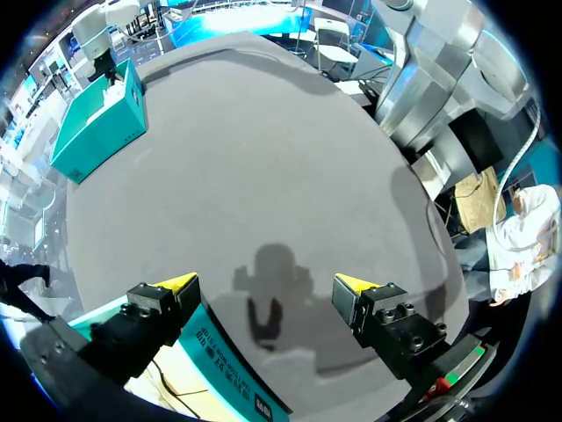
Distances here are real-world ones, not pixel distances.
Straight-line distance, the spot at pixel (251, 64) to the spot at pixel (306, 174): 48.4 centimetres.
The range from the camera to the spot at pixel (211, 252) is 31.3 centimetres.
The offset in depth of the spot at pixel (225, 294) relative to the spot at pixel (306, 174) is -8.6 centimetres.
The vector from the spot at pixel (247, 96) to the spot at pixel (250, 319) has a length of 53.4 centimetres.
